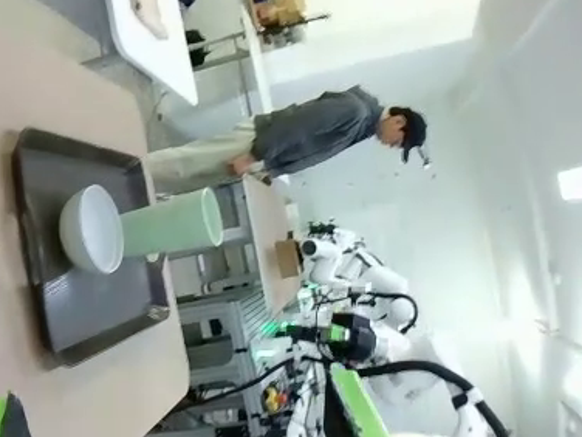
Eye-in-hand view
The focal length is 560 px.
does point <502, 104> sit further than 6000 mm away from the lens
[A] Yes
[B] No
[B] No
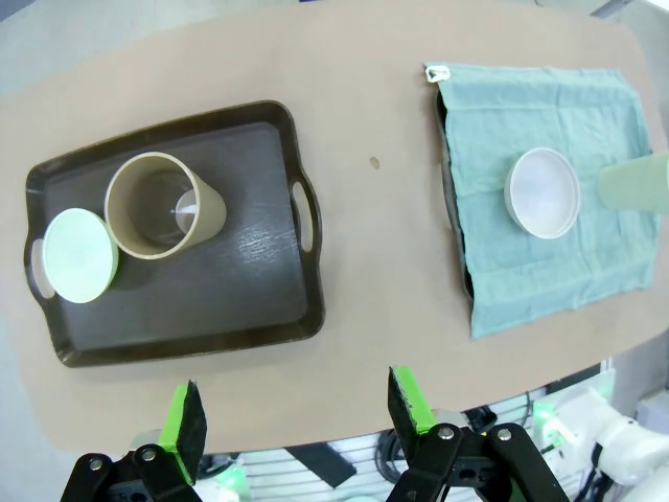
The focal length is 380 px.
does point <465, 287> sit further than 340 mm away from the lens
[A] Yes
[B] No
[A] Yes
